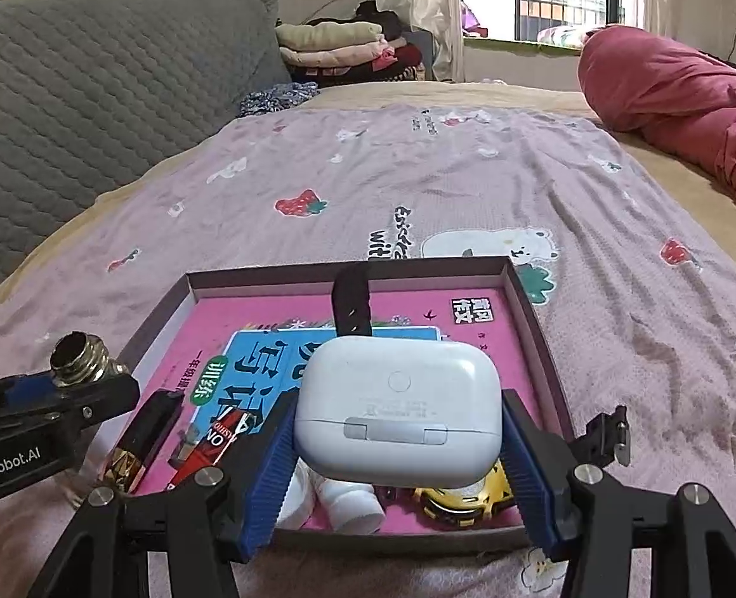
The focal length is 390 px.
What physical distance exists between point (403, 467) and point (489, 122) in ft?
2.780

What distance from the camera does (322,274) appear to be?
339mm

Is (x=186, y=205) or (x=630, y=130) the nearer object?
(x=186, y=205)

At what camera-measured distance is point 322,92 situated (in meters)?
1.497

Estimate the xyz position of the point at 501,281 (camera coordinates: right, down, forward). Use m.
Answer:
(0.114, -0.015, 0.321)

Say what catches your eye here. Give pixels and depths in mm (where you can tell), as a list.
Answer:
- gold-patterned black lipstick tube (141,444): 203 mm
- white earbud case (398,403): 100 mm
- grey quilted headboard (55,96)

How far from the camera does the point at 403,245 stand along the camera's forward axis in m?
0.418

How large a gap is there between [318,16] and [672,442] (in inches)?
107.42

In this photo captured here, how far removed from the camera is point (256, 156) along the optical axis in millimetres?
701

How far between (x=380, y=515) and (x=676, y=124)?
0.980 m

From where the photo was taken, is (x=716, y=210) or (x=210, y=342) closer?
(x=210, y=342)

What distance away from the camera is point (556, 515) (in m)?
0.063

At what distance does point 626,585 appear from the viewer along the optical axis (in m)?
0.040

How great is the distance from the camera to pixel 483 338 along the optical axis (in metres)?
0.277

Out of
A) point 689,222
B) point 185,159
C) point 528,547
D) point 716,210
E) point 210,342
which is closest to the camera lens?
point 528,547

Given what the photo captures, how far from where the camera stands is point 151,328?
30.0 centimetres

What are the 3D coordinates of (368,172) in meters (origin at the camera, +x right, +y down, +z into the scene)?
(-0.001, -0.193, 0.576)

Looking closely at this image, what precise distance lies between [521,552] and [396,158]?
579mm
